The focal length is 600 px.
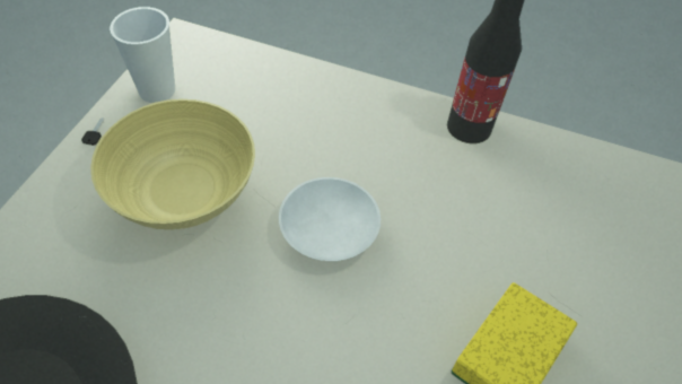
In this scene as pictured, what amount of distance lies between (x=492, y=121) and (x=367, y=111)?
16.6 centimetres

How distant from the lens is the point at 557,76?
209.9 centimetres

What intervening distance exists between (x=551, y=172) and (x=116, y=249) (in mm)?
543

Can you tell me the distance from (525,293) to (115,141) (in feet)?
1.636

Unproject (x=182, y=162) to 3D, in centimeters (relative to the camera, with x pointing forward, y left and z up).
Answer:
(75.3, 20.3, 3.8)

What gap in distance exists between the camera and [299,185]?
2.346 ft

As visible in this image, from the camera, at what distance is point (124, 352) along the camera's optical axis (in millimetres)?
580

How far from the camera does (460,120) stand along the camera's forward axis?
77.9cm

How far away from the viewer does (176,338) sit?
0.614 m

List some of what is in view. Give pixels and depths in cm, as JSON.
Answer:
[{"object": "bowl", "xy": [330, 218], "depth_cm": 71.2}, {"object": "sponge", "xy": [514, 350], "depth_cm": 59.0}, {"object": "cup", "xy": [146, 55], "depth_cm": 74.6}]

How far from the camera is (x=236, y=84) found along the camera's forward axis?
2.793 ft

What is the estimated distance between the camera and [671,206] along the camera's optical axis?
75.3 centimetres

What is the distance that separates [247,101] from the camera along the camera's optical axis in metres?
0.832

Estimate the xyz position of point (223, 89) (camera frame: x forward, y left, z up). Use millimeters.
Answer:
(843, 168, 146)

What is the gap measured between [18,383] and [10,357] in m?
0.031
